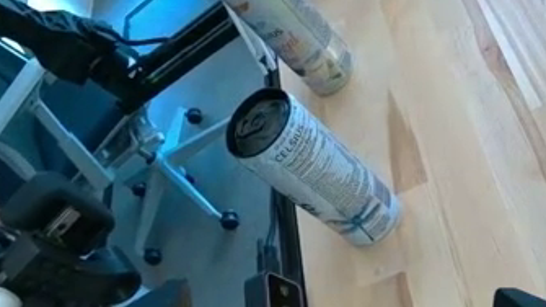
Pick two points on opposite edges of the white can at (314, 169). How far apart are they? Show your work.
Real size ≈ 5.2 cm
Edge pixels: (291, 199), (337, 141)
Size in the image = √((337 − 291)² + (199 − 141)²) = 74 px
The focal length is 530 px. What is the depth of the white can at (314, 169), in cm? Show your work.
Distance = focal length × real size ÷ size in the image = 530 × 5.2 ÷ 74 = 37.2 cm
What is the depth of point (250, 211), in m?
1.824
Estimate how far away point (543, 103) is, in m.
0.416
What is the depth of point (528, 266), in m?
0.370
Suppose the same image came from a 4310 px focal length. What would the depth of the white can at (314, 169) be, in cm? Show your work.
Distance = focal length × real size ÷ size in the image = 4310 × 5.2 ÷ 74 = 302.9 cm
